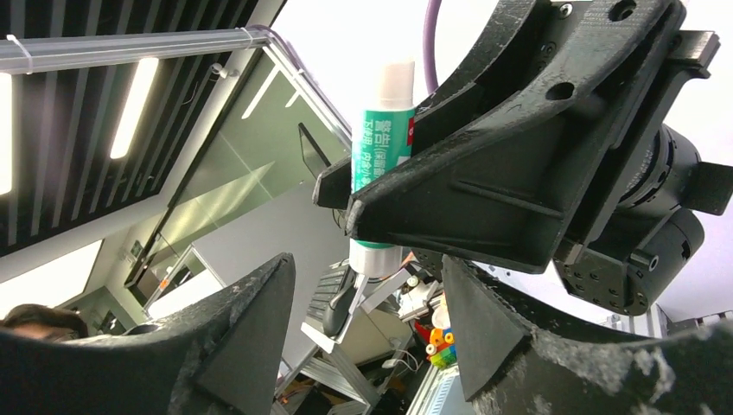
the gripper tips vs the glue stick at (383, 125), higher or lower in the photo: lower
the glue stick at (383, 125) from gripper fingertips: 2 inches
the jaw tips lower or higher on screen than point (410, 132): lower
